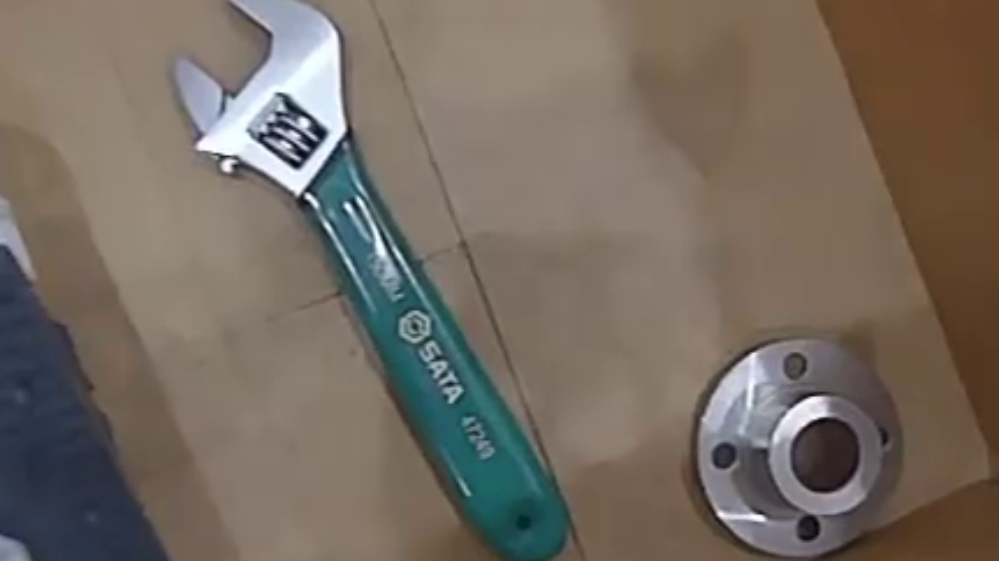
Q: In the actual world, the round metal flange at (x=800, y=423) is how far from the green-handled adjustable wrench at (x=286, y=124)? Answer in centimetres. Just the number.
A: 14.2
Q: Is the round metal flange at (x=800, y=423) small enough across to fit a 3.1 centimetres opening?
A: nope
